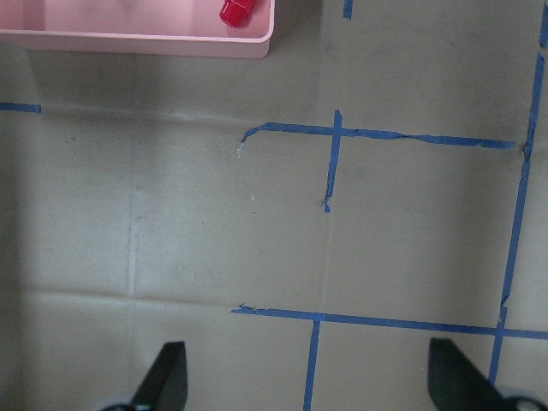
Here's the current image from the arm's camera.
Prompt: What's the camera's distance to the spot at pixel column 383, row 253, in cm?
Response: 51.0 centimeters from the camera.

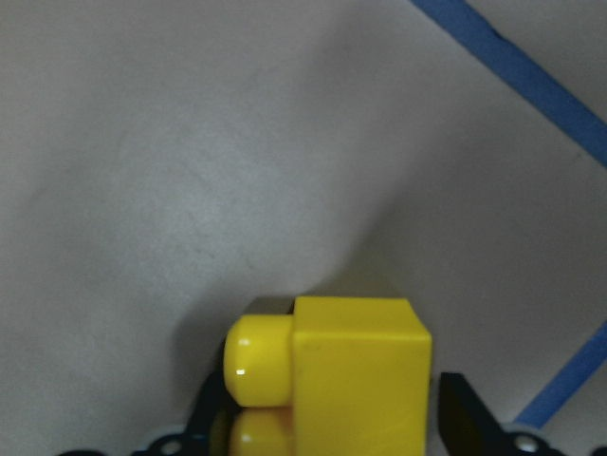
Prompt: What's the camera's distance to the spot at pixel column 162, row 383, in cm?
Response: 15.3 centimeters from the camera.

